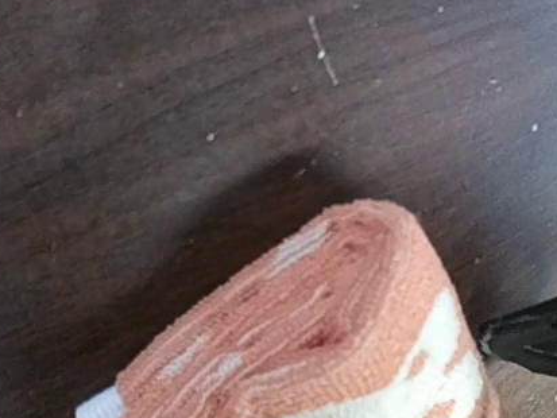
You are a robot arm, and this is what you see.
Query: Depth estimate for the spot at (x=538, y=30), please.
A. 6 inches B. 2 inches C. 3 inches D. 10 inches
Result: A.
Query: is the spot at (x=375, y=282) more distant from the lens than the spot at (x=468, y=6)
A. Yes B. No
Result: B.
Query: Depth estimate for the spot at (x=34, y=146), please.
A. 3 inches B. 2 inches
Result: A.
